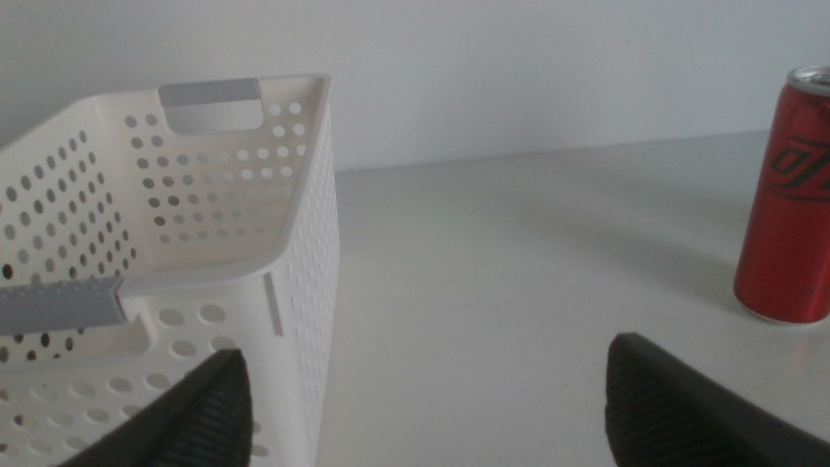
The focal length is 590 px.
How far is the dustbin laterally from where the fingertips are, in centimetres?
left 18.5 cm

How far is the can laterally from where the fingertips are, in centimetres?
right 20.7 cm

